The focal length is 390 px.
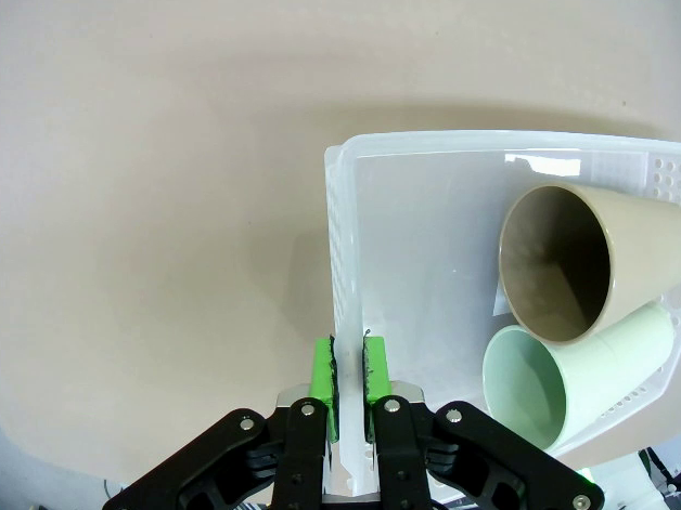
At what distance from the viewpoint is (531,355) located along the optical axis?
0.707 ft

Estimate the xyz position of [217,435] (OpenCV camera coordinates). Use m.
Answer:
(-0.033, 0.049, 0.095)

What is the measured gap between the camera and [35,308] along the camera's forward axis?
277mm

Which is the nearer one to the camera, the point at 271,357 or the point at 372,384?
the point at 372,384

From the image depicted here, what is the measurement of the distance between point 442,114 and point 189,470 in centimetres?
23.1

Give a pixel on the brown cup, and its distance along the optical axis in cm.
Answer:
(556, 272), 20.9 cm

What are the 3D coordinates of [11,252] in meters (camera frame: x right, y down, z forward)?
(-0.288, -0.003, 0.257)

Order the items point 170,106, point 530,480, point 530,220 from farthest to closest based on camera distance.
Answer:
point 170,106
point 530,220
point 530,480

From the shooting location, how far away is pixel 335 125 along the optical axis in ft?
0.768

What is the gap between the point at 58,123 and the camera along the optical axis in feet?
0.732

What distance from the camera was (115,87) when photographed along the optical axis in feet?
0.714

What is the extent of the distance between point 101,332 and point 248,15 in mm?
270

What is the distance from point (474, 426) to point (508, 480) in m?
0.020

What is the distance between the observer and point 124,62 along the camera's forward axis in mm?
212

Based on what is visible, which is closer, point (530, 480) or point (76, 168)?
point (530, 480)

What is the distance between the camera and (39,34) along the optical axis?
195 millimetres

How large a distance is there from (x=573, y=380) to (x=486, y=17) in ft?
0.727

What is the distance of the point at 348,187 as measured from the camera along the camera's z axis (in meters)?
0.155
